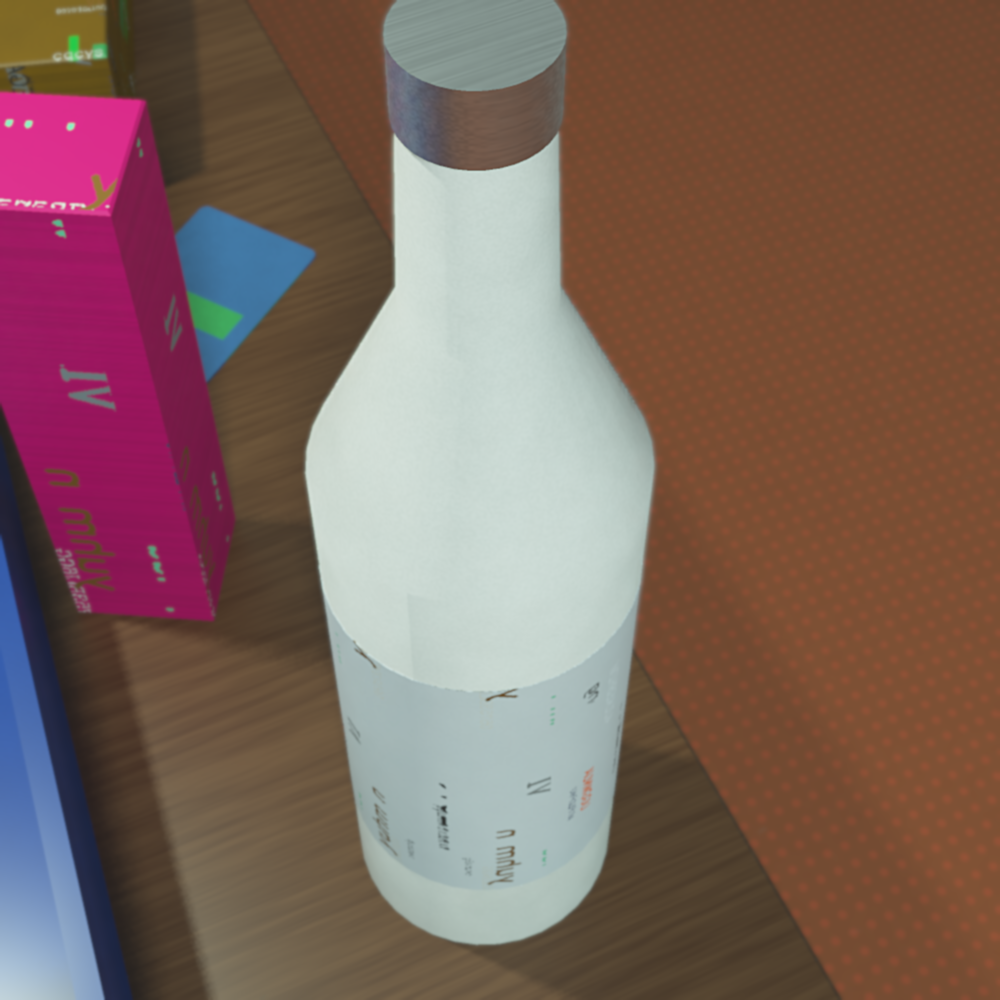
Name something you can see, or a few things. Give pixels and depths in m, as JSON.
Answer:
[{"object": "box", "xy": [107, 360], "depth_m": 0.456}]

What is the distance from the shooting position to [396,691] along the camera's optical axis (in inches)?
15.23

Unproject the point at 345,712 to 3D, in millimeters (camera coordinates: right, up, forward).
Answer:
(-39, -54, 431)

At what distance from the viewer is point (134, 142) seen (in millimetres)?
428

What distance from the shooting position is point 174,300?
18.89 inches

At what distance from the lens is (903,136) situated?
1.789 m

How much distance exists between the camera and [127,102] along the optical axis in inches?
17.10

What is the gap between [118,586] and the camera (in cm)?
54.9

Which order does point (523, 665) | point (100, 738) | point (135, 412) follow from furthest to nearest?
point (100, 738) → point (135, 412) → point (523, 665)

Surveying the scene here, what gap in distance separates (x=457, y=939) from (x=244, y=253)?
291 millimetres

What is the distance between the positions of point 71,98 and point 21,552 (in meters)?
0.172

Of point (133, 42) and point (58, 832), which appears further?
point (133, 42)

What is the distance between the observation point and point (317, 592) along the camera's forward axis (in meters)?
0.570

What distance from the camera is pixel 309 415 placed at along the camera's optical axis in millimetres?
614

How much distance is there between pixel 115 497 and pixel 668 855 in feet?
0.652

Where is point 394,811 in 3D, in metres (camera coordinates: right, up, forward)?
(-0.028, -0.081, 0.444)

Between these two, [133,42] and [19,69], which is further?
[133,42]

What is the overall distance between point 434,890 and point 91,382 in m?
0.169
